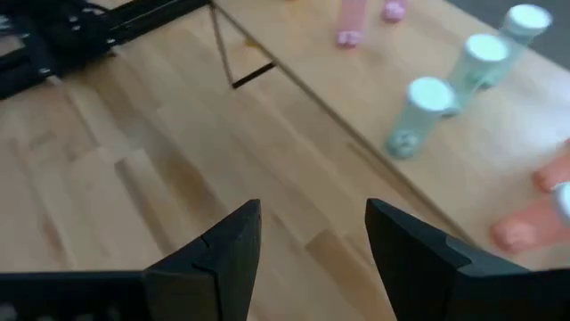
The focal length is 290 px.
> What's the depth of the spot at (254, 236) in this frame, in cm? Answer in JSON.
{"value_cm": 9.1}
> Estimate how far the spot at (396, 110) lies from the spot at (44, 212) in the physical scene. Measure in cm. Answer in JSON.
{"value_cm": 42.7}
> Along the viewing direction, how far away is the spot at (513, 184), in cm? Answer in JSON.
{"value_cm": 20.8}
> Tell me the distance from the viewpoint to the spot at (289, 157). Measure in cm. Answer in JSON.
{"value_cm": 39.1}
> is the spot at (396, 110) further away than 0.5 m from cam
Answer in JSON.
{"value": false}
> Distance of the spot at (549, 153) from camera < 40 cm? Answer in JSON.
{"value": true}
